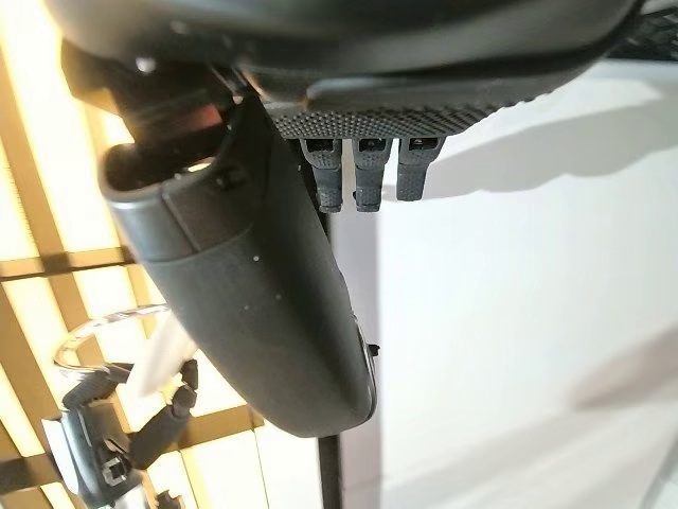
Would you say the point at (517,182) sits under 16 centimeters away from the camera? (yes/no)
no
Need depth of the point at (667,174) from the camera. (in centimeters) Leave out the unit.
37.4
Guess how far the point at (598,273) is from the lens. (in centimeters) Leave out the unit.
37.5
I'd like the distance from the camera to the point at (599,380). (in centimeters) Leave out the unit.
43.7
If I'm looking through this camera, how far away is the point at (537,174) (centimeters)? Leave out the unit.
30.3
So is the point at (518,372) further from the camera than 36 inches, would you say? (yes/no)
no
